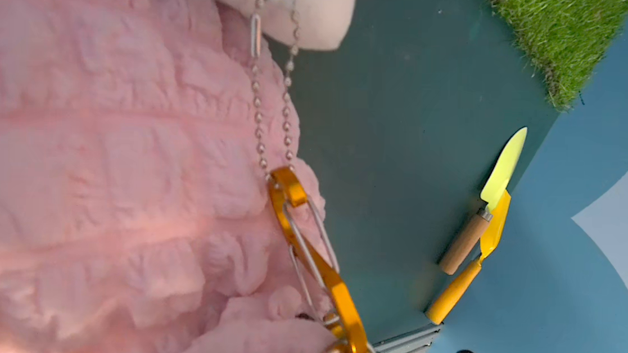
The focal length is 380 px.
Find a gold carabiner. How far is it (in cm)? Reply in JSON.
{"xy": [342, 320], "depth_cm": 10.3}
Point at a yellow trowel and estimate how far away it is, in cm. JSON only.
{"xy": [443, 304], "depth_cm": 58.0}
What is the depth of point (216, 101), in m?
0.12
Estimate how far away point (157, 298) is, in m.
0.10
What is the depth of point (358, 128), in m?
0.26
